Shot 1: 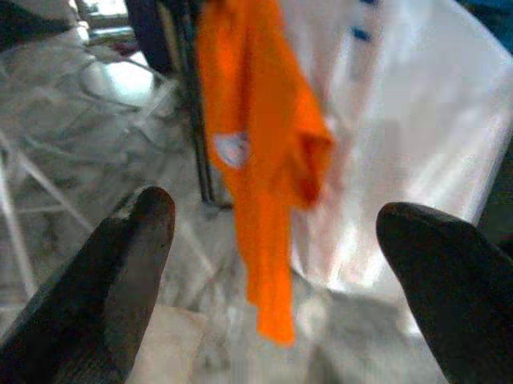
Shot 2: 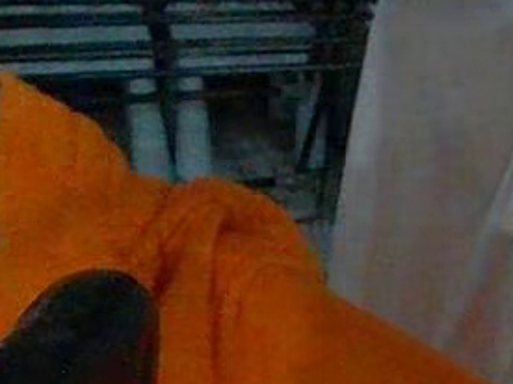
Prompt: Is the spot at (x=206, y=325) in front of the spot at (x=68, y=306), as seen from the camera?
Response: no

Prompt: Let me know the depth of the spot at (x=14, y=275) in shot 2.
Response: 16.2 cm

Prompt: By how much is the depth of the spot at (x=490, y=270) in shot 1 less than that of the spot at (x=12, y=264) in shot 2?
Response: 9.8 cm

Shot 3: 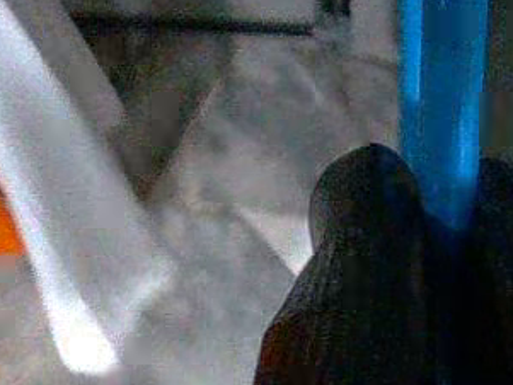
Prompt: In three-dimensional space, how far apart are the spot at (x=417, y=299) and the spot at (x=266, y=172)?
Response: 88.5 cm

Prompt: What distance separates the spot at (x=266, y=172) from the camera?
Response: 95.1 cm

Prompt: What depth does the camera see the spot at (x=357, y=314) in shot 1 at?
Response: 87.8 cm

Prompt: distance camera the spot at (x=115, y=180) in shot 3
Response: 58.6 cm

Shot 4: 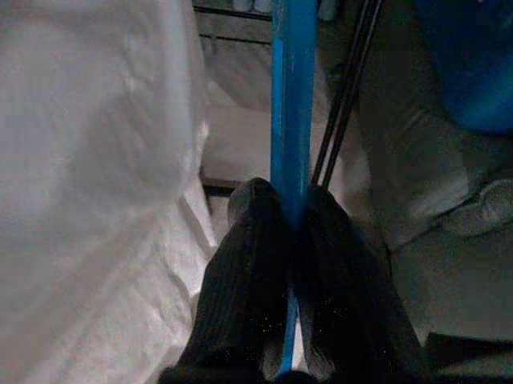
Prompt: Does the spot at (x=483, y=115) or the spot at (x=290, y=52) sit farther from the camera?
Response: the spot at (x=483, y=115)

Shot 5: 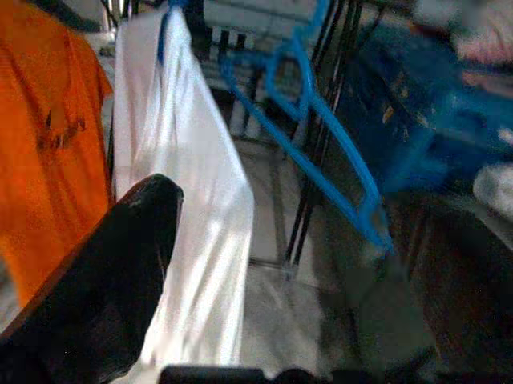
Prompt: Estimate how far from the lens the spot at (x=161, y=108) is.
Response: 30.1 cm

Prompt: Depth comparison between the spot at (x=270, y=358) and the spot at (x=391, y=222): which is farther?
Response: the spot at (x=270, y=358)

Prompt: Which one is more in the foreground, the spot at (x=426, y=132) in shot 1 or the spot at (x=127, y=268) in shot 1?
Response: the spot at (x=127, y=268) in shot 1

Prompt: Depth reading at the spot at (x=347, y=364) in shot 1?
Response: 78.5 cm

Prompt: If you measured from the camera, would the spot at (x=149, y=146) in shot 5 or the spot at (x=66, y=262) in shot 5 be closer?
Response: the spot at (x=66, y=262) in shot 5

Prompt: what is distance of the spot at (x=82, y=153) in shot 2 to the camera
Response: 15.0 cm

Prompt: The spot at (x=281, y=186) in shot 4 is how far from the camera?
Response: 8.0 cm

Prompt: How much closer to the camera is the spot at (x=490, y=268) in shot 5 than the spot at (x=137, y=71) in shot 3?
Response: 98.6 cm

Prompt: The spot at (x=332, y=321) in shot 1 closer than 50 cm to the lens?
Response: no

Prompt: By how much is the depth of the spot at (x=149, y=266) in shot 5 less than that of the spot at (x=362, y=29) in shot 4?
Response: 48.0 cm

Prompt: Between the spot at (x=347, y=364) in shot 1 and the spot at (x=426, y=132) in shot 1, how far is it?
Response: 62.2 cm

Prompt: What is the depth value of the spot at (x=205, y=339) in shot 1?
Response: 82.4 cm

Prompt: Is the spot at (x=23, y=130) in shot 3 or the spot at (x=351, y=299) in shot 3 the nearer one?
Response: the spot at (x=351, y=299) in shot 3

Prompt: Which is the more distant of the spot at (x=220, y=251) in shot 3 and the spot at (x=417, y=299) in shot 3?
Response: the spot at (x=220, y=251) in shot 3

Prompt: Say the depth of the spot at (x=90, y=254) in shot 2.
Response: 14.5 cm

